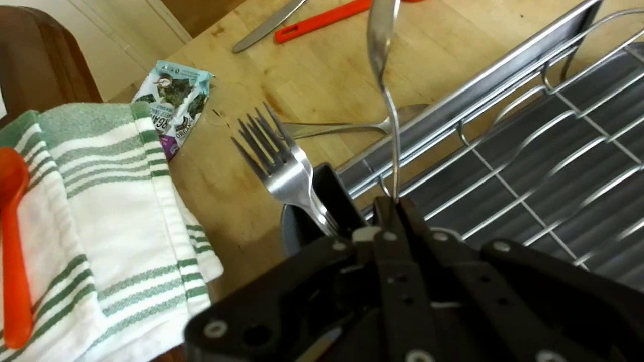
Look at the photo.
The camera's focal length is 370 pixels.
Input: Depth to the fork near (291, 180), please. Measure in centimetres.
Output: Approx. 22.5 cm.
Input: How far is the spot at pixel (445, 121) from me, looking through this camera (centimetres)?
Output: Approx. 30.8 cm.
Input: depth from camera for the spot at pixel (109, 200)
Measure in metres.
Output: Approx. 0.276 m.
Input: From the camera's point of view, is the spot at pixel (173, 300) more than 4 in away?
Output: Yes.
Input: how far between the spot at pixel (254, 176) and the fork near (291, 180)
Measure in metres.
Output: Approx. 0.228 m.
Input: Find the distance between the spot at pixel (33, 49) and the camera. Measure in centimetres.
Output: Approx. 38.4 cm.
